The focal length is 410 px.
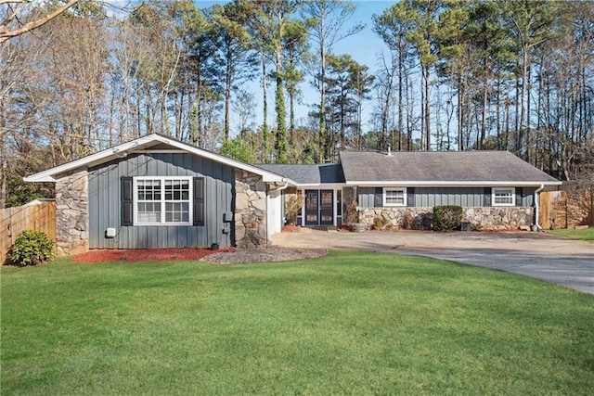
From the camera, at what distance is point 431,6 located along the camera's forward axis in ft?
100

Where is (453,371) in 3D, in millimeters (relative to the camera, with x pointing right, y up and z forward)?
(1373, -1524, 3623)

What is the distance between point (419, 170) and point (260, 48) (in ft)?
54.9

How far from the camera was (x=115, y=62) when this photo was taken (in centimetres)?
2112

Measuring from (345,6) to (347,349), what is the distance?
32.1 metres

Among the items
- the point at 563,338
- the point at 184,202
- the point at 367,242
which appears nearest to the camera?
the point at 563,338

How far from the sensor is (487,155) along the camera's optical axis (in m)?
22.5

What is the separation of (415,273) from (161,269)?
539 cm

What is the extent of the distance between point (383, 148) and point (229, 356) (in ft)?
105

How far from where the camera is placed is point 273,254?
10.7 metres

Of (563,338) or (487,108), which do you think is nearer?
(563,338)

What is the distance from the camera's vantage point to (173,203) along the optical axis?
12016 mm

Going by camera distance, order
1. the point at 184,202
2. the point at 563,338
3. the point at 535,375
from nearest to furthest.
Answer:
the point at 535,375 → the point at 563,338 → the point at 184,202

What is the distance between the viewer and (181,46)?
26.0 meters

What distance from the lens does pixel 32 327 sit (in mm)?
4906

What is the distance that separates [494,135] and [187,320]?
3445 cm

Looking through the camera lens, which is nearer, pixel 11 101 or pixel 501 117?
pixel 11 101

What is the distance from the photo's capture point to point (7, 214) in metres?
10.2

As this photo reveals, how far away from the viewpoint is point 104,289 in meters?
6.92

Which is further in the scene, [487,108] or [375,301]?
[487,108]

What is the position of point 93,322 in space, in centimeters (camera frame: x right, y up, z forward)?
(-251, -153, 508)

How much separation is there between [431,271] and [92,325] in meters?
6.14

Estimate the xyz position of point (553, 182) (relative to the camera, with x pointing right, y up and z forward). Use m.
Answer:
(11.72, 0.72, 18.84)
